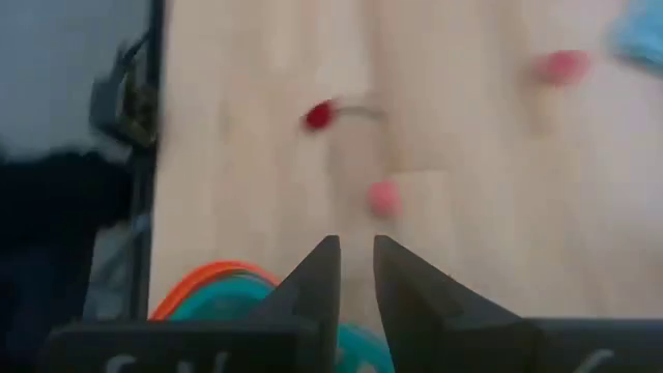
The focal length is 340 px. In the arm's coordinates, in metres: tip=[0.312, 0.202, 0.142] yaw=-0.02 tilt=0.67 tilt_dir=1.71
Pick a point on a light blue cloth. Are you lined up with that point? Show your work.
Light blue cloth: at (638, 30)
Spot straight below the gripper: (367, 273)
Offset right in the image ≈ 0.242 m
Offset up in the image ≈ 0.206 m
Image right, in the arm's axes = (cos(yaw), sin(yaw)) = (cos(-0.02), sin(-0.02)) = (1.000, -0.020)
Image up, in the arm's axes = (-sin(yaw), cos(yaw)) = (0.020, 1.000)
Move = offset right × image right + offset up × image up = 0.242 × (1.000, -0.020) + 0.206 × (0.020, 1.000) = (0.246, 0.201) m
Target = tip + move = (0.312, 0.202) + (0.246, 0.201) = (0.558, 0.403) m
Length of the move = √(0.246² + 0.201²) = 0.318 m
Lined up (within 0.02 m)? 0.318 ≥ 0.02, so no
